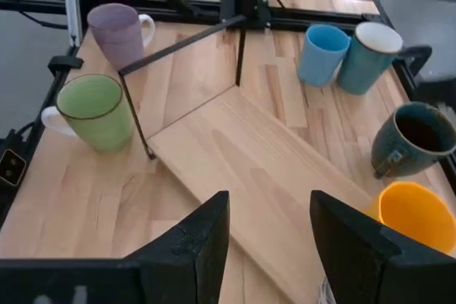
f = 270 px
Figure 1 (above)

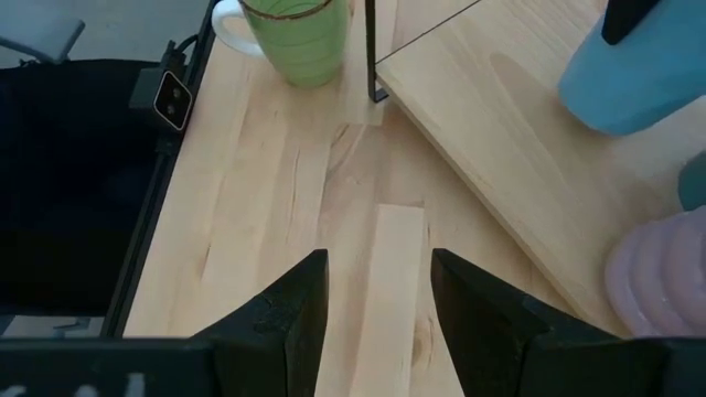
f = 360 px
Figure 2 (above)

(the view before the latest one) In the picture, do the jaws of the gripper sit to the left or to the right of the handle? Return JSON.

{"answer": "right"}

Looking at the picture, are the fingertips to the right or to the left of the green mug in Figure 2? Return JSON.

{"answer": "right"}

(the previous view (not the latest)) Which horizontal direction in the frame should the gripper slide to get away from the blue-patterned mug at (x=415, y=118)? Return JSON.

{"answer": "left"}

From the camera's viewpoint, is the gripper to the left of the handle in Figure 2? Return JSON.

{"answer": false}

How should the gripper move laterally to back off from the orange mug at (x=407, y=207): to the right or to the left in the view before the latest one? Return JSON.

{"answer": "left"}

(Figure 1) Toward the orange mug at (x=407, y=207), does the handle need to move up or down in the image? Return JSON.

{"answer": "down"}

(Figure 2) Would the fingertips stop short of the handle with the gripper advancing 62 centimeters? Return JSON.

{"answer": false}

